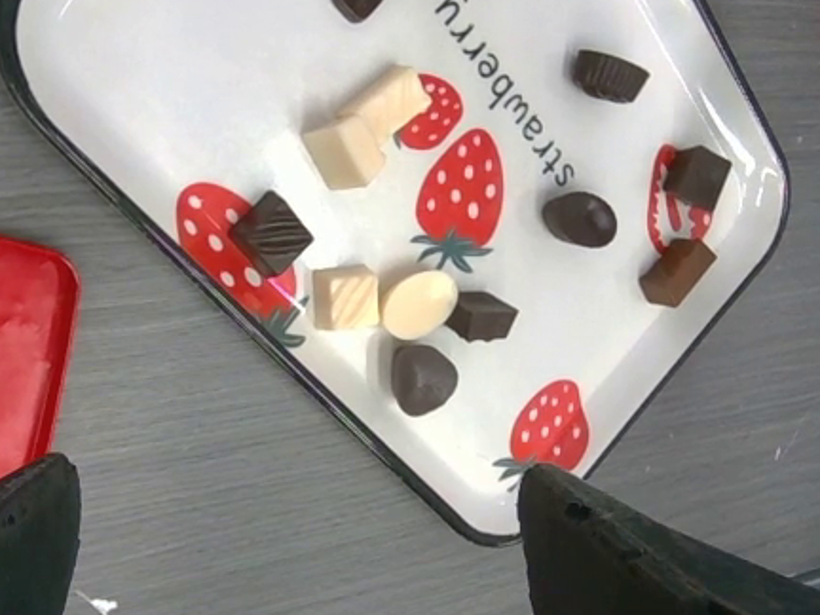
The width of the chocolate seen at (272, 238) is 27 mm.
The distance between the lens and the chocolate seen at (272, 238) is 333 mm.
